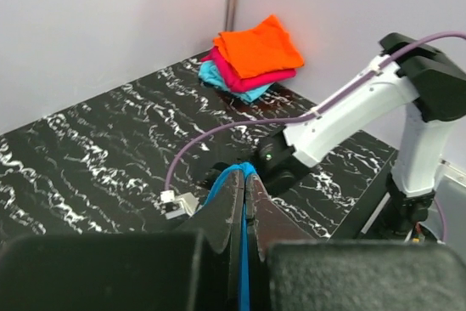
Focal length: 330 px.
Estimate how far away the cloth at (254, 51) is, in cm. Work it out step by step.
Actual span ≈ 21.2 cm
Opposite edges: (227, 61), (290, 39)
Span in the image = √((290 - 227)² + (61 - 39)²) = 67 px
Distance from the camera = focal length · actual span / span in the image = 330 · 21.2 / 67 = 104.4 cm
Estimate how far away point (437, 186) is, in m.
0.829
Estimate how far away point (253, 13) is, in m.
1.091
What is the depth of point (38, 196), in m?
0.651
